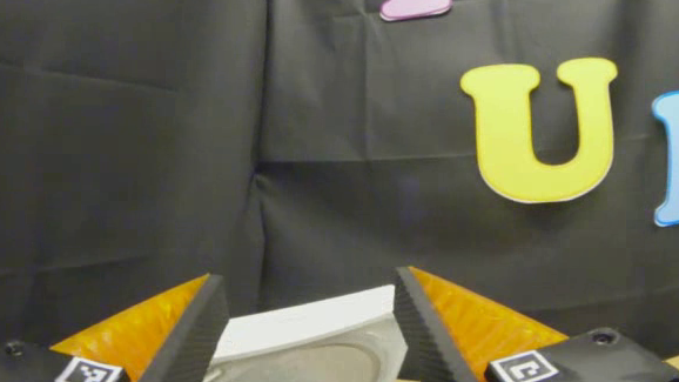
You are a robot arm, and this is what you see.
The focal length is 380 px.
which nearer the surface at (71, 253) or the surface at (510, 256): The surface at (71, 253).
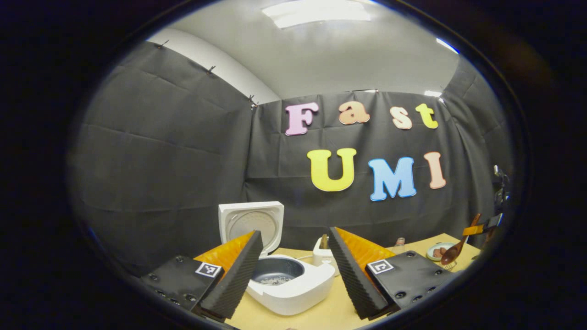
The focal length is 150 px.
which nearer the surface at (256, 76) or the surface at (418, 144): The surface at (418, 144).
